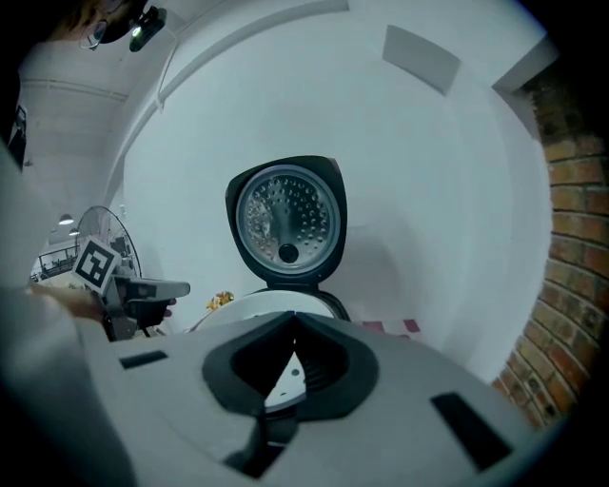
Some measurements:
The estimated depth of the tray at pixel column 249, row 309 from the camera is 11.8 in.
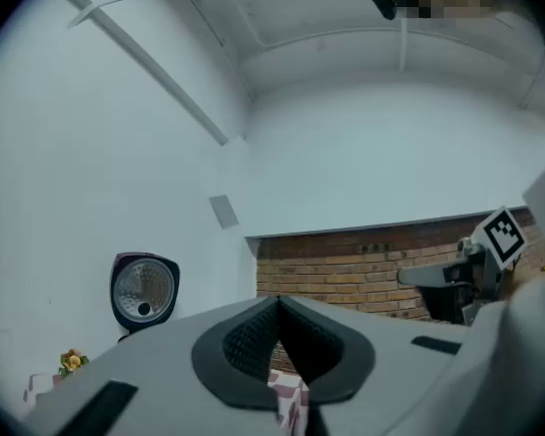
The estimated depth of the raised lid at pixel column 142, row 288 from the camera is 15.6 in.
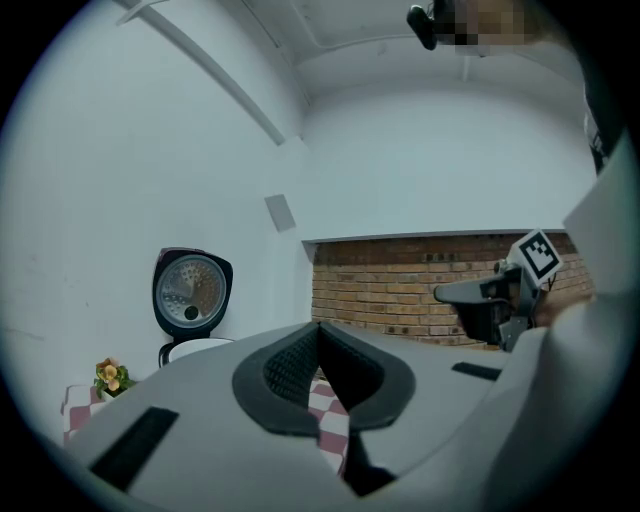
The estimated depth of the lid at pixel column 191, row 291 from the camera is 14.8 in.
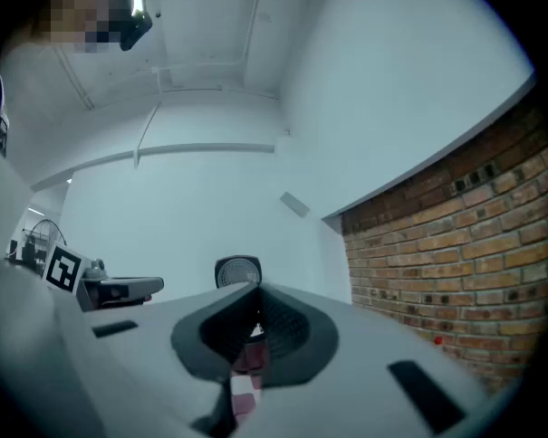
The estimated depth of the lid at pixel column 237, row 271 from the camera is 28.2 in.
